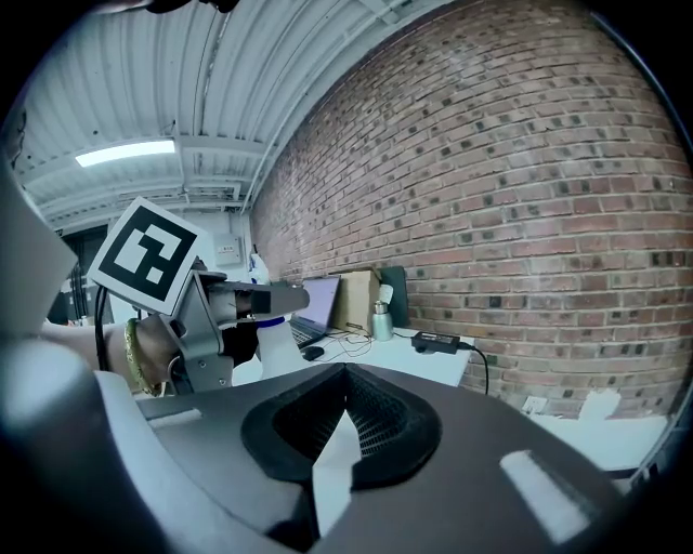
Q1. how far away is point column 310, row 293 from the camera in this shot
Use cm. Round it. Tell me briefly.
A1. Point column 310, row 293 sits 81 cm from the camera.

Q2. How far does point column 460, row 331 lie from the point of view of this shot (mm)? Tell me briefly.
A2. Point column 460, row 331 has a depth from the camera of 545 mm.

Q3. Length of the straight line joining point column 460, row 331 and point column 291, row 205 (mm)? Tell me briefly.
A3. Point column 291, row 205 lies at a distance from point column 460, row 331 of about 1574 mm.

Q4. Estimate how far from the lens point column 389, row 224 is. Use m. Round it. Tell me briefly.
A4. The depth of point column 389, row 224 is 0.73 m.

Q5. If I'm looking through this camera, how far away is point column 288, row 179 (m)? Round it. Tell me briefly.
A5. In this image, the depth of point column 288, row 179 is roughly 1.43 m.

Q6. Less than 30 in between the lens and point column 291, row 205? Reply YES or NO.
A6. NO

